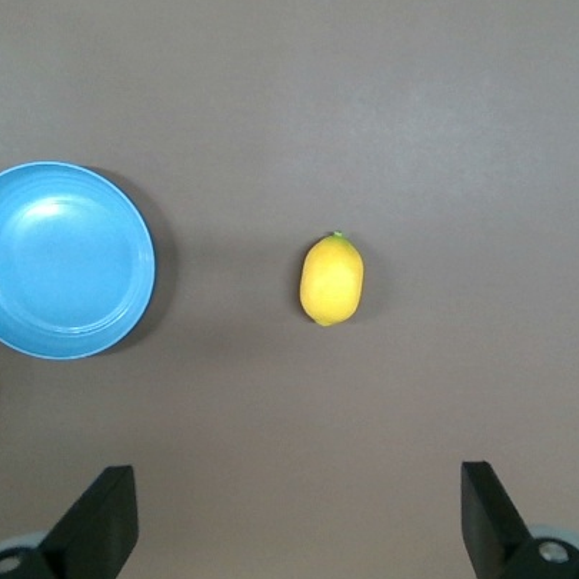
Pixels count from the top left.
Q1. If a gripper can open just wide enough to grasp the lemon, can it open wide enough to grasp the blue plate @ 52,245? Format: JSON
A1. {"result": "no"}

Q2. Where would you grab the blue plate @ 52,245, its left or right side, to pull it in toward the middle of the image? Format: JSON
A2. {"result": "right"}

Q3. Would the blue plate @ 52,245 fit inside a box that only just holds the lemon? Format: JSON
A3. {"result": "no"}

